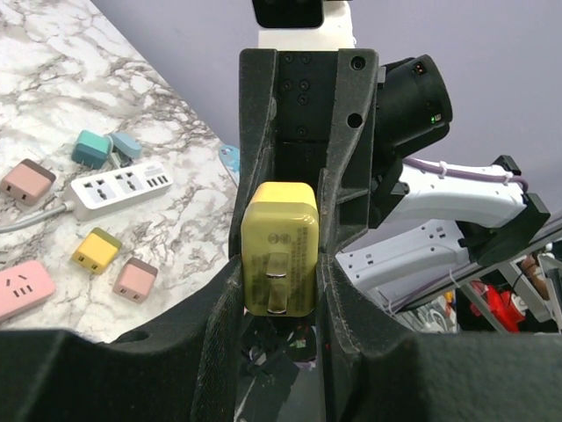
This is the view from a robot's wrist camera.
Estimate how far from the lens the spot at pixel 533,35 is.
587 mm

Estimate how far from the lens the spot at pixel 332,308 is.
91 mm

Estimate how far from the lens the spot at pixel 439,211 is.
411 mm

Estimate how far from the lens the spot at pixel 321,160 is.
223 mm

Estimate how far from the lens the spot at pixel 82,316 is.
455 mm

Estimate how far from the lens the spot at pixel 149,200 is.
615 mm

